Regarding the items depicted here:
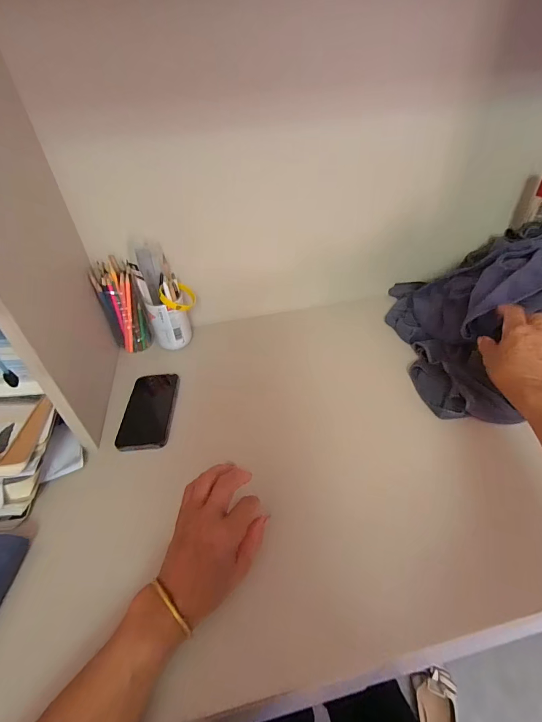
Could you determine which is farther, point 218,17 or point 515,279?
point 218,17

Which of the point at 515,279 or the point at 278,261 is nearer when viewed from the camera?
the point at 515,279

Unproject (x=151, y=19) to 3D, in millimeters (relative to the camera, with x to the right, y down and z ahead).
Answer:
(-195, -557, 548)

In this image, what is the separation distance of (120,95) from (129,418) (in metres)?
0.532

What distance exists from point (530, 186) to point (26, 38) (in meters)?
0.870

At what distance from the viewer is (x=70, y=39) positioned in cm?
47.8

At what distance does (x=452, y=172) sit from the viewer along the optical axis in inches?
27.56

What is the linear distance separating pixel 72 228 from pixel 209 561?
52.9cm

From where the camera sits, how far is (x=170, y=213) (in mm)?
665

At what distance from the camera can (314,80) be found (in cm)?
69.5

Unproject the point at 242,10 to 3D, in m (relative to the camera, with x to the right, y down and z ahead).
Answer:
(-0.053, -0.639, 0.613)

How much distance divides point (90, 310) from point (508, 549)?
689 mm

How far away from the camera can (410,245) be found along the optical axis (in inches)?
30.89

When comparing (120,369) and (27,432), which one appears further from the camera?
(120,369)

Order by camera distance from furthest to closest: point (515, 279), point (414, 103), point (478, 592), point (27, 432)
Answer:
point (414, 103), point (515, 279), point (27, 432), point (478, 592)

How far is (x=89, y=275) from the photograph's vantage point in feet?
1.847

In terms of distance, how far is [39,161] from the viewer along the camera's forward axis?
1.542ft

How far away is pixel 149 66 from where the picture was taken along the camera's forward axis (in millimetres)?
573

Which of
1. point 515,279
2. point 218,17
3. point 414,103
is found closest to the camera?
point 515,279

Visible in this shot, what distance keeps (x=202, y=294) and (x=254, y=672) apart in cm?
63.6

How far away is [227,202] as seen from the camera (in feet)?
2.441

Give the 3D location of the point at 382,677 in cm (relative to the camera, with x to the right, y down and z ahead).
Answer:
(12.4, 35.4, 37.6)

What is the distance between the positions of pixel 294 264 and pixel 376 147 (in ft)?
0.993
